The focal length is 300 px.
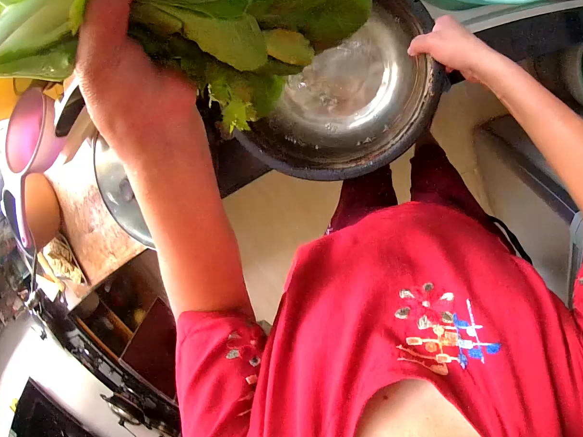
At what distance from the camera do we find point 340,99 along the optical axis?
40.3 centimetres

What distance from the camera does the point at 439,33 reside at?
24.7 centimetres

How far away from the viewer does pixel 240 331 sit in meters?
0.231

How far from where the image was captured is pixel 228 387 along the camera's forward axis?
0.643 ft

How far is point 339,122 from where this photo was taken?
40.6 centimetres

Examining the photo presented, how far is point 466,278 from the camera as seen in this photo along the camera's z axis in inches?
7.32

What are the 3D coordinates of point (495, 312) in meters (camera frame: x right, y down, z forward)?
(0.132, 0.065, 0.154)

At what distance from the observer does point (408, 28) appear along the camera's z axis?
0.300 metres

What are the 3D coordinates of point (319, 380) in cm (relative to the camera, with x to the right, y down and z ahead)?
(1.3, 11.0, 17.9)

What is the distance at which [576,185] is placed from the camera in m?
0.180

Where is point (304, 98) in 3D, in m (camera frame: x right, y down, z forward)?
(0.013, -0.177, 0.412)

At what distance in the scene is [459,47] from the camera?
235 millimetres
